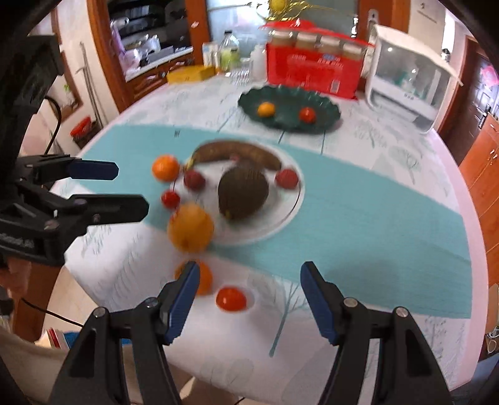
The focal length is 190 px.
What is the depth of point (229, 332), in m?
0.170
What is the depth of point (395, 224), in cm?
22.7
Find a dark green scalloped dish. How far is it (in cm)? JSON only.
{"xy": [288, 100], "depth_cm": 42.0}
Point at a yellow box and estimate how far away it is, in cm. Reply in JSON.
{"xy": [187, 73], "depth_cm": 55.6}
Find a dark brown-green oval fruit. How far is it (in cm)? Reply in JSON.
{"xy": [243, 186], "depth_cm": 20.8}
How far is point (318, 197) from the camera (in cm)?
25.9
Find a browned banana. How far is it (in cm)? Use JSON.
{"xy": [215, 151], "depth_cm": 28.3}
